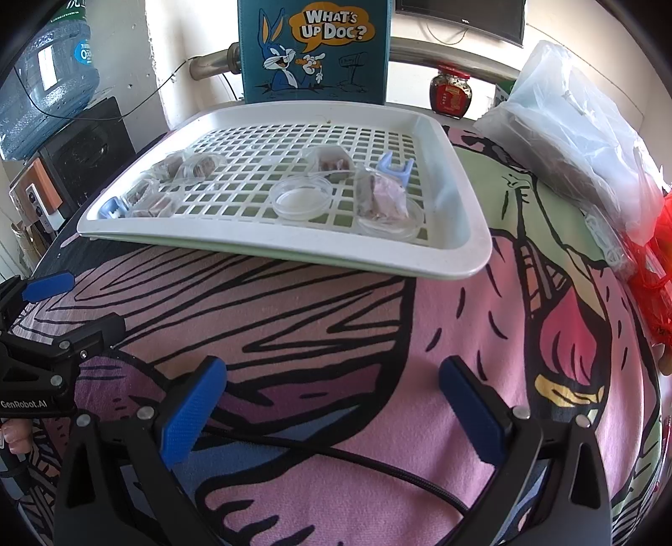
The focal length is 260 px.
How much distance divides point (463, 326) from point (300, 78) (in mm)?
448

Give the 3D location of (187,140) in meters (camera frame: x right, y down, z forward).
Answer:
(-0.187, -0.171, 0.257)

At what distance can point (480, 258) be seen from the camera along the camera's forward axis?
10.8 cm

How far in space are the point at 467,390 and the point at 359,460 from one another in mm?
51

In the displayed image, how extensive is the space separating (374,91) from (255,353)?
42.2 cm

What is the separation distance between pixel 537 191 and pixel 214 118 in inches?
16.51

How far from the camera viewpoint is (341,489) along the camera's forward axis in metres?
0.076

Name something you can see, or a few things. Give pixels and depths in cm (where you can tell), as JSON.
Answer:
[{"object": "counter", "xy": [462, 336], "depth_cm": 12.0}, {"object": "black cable", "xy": [378, 466]}, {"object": "white slotted tray", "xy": [457, 234], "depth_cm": 13.0}, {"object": "clear plastic bag", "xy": [588, 138]}]

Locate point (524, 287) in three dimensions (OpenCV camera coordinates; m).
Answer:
(0.125, 0.008, 0.138)

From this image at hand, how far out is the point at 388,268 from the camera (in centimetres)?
10.6

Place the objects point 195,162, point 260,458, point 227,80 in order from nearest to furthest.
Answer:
point 260,458 < point 195,162 < point 227,80

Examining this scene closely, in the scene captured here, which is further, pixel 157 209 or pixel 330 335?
pixel 157 209

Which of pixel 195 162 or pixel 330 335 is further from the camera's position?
pixel 195 162

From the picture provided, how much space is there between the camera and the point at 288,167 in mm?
202

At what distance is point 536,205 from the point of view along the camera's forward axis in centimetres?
20.1

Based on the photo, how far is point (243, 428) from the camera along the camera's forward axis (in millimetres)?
91

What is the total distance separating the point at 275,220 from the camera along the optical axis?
0.156 metres

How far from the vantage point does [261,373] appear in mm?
109
